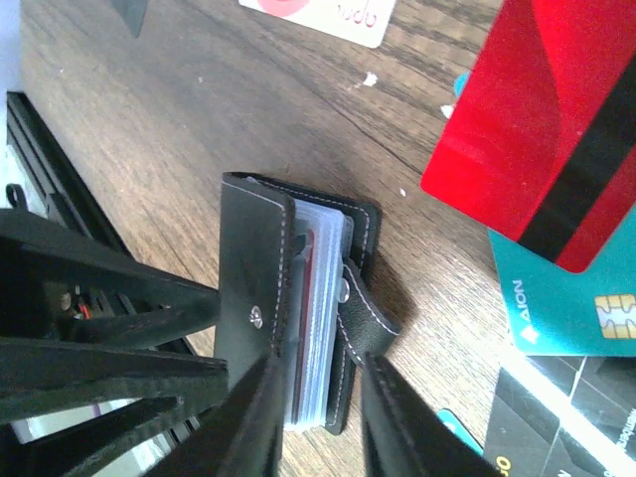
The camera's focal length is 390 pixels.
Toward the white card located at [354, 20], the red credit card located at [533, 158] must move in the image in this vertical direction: up.
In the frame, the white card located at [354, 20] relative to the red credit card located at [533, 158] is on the left.
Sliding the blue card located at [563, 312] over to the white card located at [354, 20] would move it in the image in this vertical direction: up.
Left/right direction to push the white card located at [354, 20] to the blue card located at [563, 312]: right.
